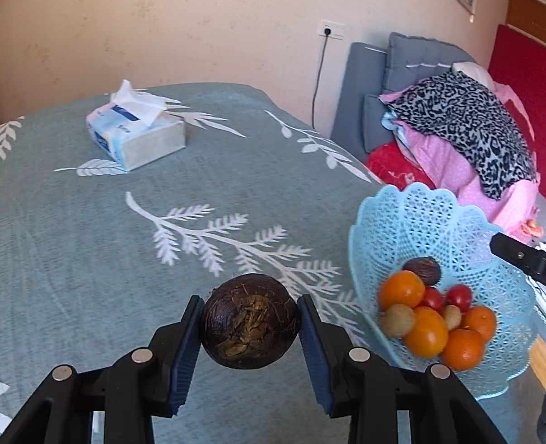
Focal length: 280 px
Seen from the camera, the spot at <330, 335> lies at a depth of 86 millimeters.
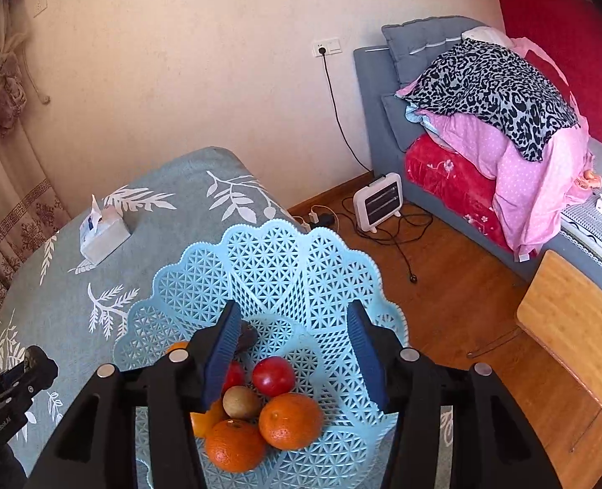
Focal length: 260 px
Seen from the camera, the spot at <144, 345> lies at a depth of 179 millimeters.
